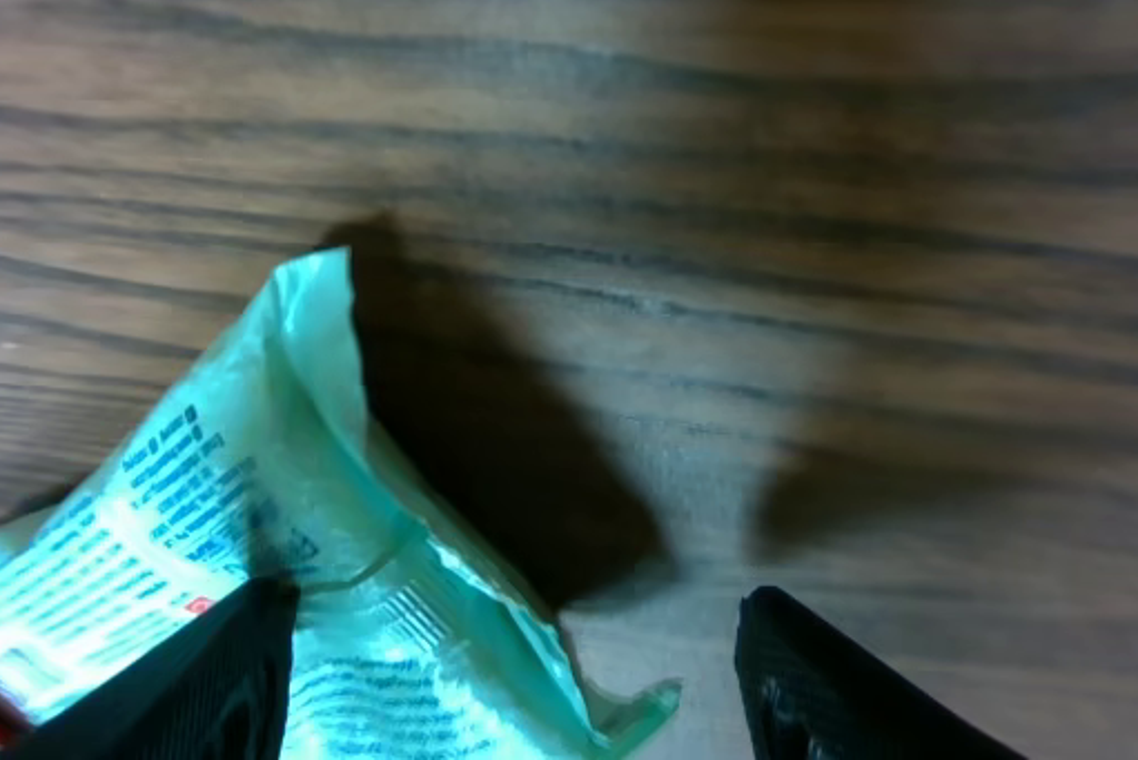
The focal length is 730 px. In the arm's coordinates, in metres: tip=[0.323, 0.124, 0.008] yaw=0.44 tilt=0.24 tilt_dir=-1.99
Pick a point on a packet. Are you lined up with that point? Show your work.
Packet: pixel (257, 482)
Where the gripper would land: (525, 599)
Gap right in the image ≈ -0.035 m
Gap up in the image ≈ 0.017 m
Image right, in the arm's axes = (cos(yaw), sin(yaw)) = (cos(0.44), sin(0.44)) = (0.905, 0.426)
Image up, in the arm's axes = (-sin(yaw), cos(yaw)) = (-0.426, 0.905)
Move = gap right * image right + gap up * image up = -0.035 * (0.905, 0.426) + 0.017 * (-0.426, 0.905) = (-0.039, 0.000) m
Goal = tip + move = (0.323, 0.124) + (-0.039, 0.000) = (0.284, 0.124) m
Distance to move = sqrt((-0.039)^2 + 0.000^2) = 0.039 m
Lined up (within 0.02 m)? 0.039 >= 0.02, so no
